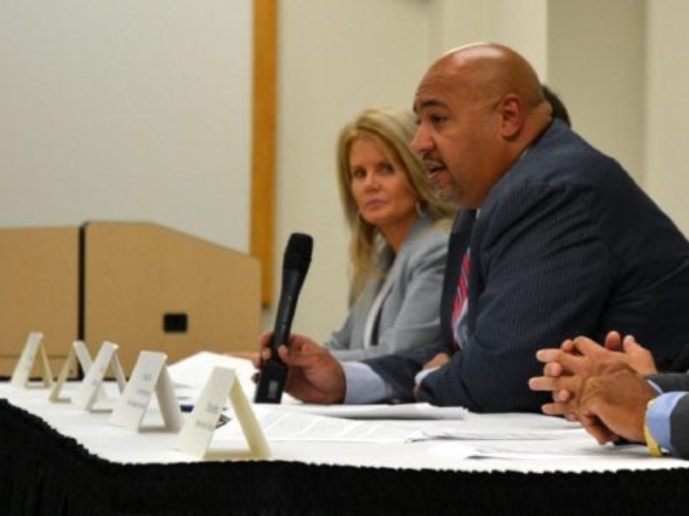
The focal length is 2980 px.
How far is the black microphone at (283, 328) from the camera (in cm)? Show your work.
Opposite edges: (302, 232), (266, 404)
True size across the line of sight ≈ 28.4 cm
Apparent size = √((302 − 266)² + (404 − 232)²) = 176 px
Depth = focal length × true size / apparent size = 2980 × 28.4 / 176 = 480.9 cm
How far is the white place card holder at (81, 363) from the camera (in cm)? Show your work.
Opposite edges: (84, 340), (55, 402)
True size across the line of sight ≈ 11.2 cm
Apparent size = √((84 − 55)² + (402 − 340)²) = 68 px
Depth = focal length × true size / apparent size = 2980 × 11.2 / 68 = 490.8 cm
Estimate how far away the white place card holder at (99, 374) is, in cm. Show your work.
Opposite edges: (115, 343), (88, 411)
True size across the line of sight ≈ 10.9 cm
Apparent size = √((115 − 88)² + (411 − 343)²) = 73 px
Depth = focal length × true size / apparent size = 2980 × 10.9 / 73 = 445.0 cm
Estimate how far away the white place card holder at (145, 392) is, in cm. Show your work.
Opposite edges: (141, 351), (141, 429)
True size across the line of sight ≈ 10.2 cm
Apparent size = 429 − 351 = 78 px
Depth = focal length × true size / apparent size = 2980 × 10.2 / 78 = 389.7 cm
